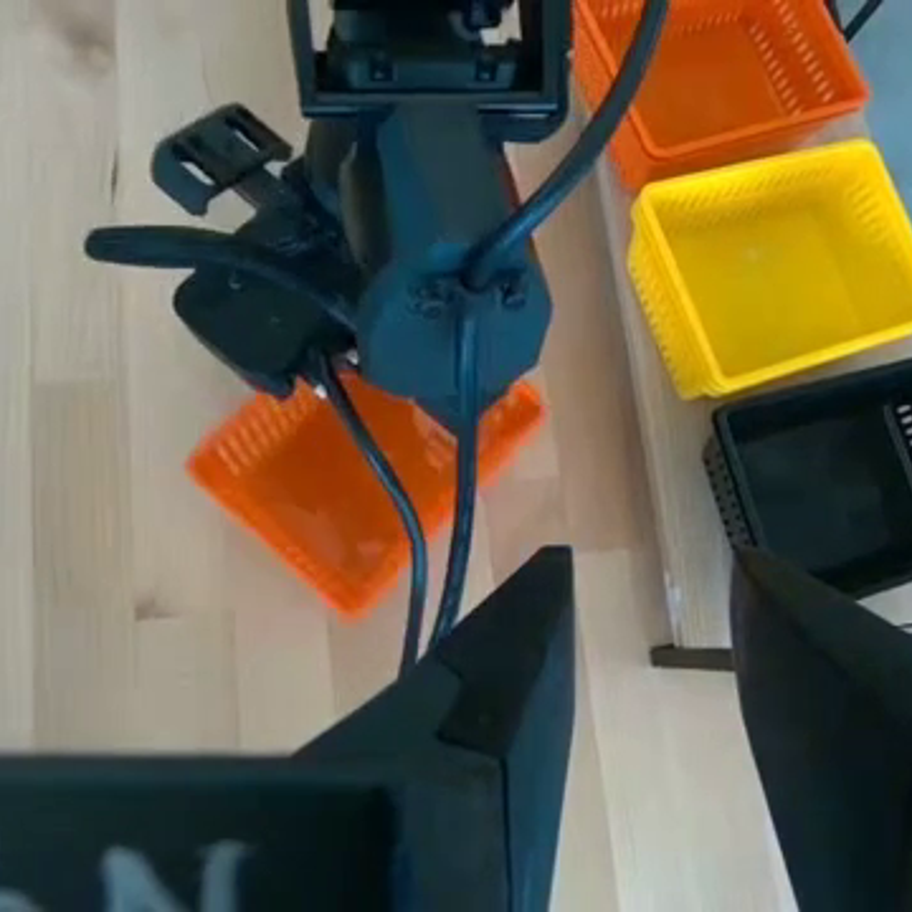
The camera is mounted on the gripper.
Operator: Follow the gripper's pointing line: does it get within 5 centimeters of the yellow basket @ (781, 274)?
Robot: No
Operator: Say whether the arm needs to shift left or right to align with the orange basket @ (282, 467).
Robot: The answer is left.
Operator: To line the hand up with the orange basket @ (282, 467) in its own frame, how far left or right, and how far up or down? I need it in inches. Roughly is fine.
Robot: Move 7 inches to the left and 4 inches down.
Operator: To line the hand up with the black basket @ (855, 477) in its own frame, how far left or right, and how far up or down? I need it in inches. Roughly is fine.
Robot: To center the black basket @ (855, 477) on the tool axis, the gripper moves 7 inches to the right and 5 inches down.
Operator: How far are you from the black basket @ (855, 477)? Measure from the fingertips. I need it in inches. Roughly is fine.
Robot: I estimate 16 inches.
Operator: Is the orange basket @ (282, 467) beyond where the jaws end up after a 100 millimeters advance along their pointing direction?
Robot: Yes
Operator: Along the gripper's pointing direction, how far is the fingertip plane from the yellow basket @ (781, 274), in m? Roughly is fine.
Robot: 0.41 meters along the approach axis.
